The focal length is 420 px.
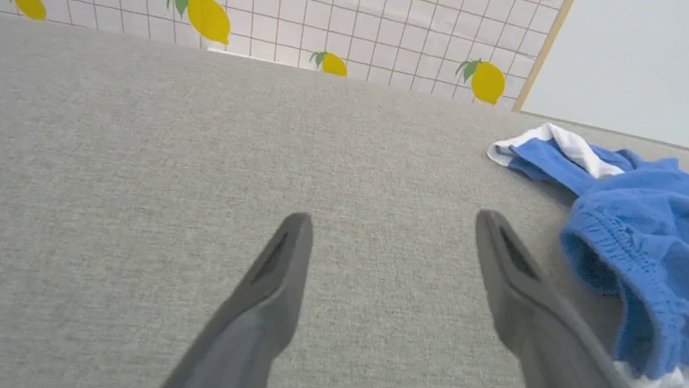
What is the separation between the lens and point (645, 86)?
1.080 metres

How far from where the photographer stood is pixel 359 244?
216 millimetres

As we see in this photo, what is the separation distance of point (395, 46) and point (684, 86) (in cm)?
85.2

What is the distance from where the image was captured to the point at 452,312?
194 mm

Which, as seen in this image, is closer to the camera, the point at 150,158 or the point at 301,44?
the point at 150,158

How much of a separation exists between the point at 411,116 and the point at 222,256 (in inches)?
8.31

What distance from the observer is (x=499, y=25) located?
0.822 metres

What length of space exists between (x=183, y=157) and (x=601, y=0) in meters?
1.086

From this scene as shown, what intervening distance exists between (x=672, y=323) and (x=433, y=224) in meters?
0.120

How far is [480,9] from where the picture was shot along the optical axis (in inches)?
31.72

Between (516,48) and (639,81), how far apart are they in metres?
0.493

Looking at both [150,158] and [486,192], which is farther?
[486,192]

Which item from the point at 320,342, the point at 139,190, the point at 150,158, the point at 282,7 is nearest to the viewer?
the point at 320,342

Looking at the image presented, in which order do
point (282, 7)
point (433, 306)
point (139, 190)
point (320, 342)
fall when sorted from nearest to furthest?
1. point (320, 342)
2. point (433, 306)
3. point (139, 190)
4. point (282, 7)

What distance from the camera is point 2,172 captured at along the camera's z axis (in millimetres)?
215

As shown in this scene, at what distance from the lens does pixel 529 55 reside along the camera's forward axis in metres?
0.857

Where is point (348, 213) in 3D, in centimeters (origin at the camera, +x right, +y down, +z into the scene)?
(0.2, 1.0, 23.3)

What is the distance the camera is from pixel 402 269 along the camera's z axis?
0.684 feet

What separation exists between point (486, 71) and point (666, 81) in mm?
600

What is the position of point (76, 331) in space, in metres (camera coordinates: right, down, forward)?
(-0.099, 0.051, 0.160)

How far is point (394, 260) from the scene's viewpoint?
212 mm

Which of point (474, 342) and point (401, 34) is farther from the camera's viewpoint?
point (401, 34)

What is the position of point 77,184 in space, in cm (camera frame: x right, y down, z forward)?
(-13.3, -0.5, 21.7)
